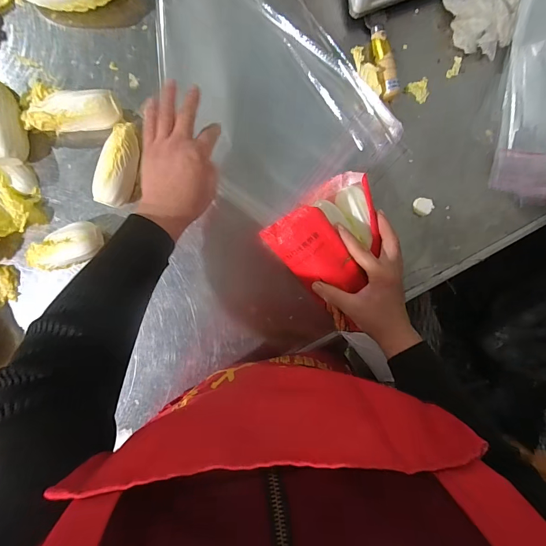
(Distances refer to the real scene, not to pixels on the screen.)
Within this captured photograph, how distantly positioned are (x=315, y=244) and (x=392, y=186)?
174mm

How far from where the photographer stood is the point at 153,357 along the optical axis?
49.3cm

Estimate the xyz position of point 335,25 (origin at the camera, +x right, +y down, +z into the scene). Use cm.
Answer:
(8.6, -34.4, 47.7)

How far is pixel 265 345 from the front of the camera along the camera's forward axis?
1.651 ft

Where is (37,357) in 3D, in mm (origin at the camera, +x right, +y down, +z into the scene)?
(-185, 66, 269)

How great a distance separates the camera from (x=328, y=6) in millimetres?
475

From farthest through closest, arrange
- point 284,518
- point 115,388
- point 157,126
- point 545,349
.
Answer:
point 545,349, point 157,126, point 115,388, point 284,518

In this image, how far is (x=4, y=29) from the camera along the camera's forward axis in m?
0.448

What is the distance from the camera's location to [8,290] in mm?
469

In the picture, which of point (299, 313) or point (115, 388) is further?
point (299, 313)

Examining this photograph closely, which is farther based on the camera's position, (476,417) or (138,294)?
(476,417)

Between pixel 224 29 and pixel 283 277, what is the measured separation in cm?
34.0

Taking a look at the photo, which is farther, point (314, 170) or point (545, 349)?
point (545, 349)

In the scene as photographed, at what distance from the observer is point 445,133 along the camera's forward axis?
486mm

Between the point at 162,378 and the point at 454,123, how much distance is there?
0.555 m

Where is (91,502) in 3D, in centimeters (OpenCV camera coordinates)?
(-9.2, 11.6, 17.4)

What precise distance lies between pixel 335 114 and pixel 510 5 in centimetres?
26.5

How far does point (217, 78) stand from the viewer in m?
0.463

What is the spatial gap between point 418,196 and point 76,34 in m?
0.516

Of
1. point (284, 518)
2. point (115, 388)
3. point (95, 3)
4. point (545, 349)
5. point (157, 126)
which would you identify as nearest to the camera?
point (284, 518)

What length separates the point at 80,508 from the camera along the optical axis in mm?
172

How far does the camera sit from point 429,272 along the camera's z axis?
1.672 feet

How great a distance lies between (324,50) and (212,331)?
42.1cm
